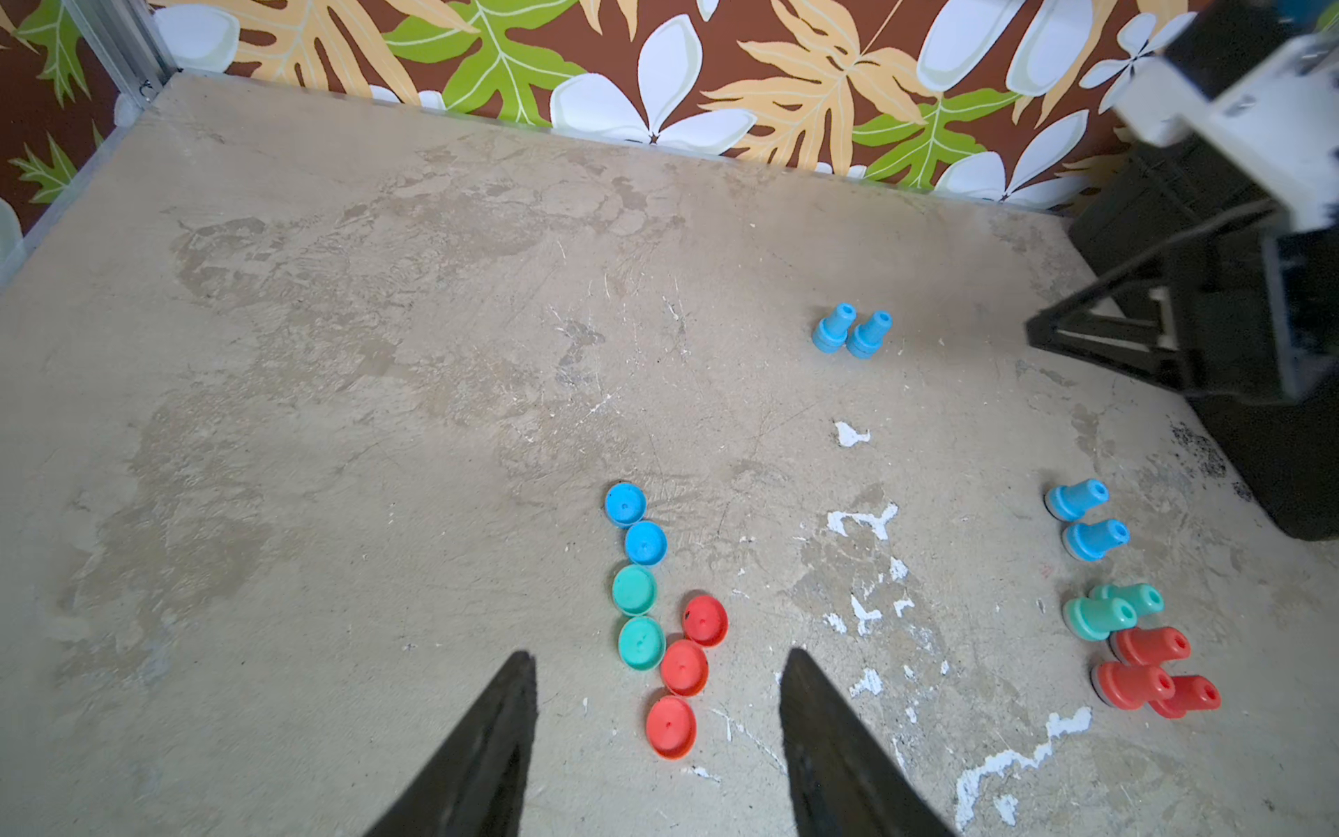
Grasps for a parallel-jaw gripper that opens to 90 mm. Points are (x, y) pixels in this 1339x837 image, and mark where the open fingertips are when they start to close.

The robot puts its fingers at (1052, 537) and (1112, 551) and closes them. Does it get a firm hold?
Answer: Yes

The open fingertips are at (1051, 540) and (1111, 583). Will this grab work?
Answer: No

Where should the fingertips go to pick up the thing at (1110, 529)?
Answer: [[1044, 531], [1119, 555]]

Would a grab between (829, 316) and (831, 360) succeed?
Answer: Yes

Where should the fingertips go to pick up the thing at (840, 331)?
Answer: [[824, 311], [829, 363]]

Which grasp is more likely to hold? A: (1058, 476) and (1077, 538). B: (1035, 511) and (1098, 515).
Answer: B

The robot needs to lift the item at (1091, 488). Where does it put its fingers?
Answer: [[1025, 486], [1099, 518]]

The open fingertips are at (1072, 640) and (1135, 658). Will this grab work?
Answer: No

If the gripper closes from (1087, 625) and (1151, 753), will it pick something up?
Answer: No

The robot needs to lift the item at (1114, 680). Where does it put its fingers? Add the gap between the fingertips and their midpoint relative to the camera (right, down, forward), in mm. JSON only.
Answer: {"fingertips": [[1083, 640], [1145, 739]], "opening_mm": 56, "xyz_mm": [293, 169, 305]}

